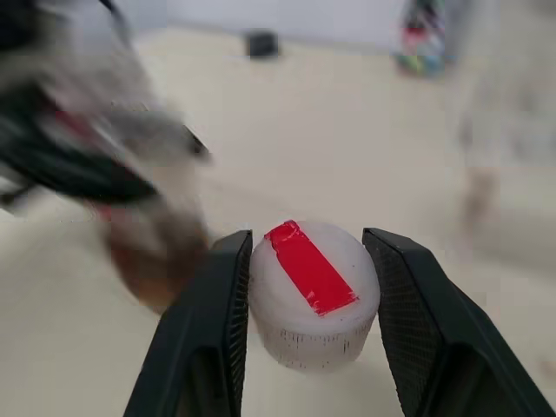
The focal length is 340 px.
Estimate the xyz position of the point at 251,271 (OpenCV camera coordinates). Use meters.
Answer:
(-0.006, 0.016, 0.086)

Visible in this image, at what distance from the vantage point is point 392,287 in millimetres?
78

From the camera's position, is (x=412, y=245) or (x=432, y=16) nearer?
(x=412, y=245)

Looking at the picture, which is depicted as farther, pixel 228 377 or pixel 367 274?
pixel 367 274

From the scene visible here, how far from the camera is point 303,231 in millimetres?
87

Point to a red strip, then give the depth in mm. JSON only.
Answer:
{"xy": [314, 295], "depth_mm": 77}

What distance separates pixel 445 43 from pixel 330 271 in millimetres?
566

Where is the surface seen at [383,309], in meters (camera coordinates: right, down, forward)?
(0.028, 0.026, 0.085)

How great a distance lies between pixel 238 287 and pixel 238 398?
0.023 meters

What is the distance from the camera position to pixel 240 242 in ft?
0.277

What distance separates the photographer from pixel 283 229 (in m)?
0.089

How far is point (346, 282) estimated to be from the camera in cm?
7.9

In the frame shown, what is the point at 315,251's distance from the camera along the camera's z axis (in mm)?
84

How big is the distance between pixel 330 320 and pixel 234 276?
0.077 feet

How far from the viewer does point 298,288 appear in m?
0.079

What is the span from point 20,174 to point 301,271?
0.145 metres

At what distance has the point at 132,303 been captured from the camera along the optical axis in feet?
0.840
